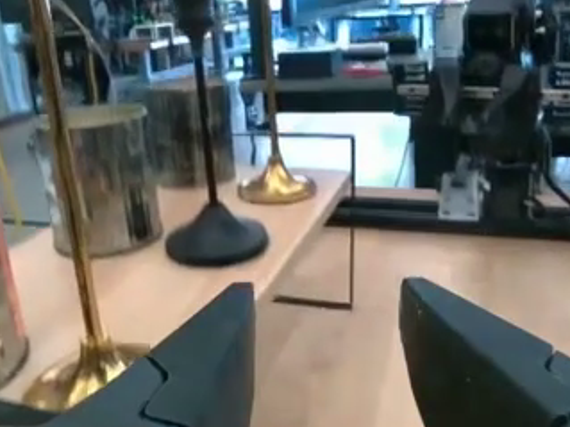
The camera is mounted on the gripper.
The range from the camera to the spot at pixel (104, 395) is 2.5 inches.
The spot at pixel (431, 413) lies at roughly 3.6 inches from the camera.
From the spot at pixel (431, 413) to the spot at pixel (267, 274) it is 10.2 inches.
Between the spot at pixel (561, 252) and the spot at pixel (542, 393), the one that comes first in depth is the spot at pixel (542, 393).
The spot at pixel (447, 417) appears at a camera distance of 3.4 inches.
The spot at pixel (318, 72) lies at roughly 45.0 inches from the camera.
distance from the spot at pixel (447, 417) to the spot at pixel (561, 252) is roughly 26.6 inches
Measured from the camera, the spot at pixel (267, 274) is 13.8 inches away.
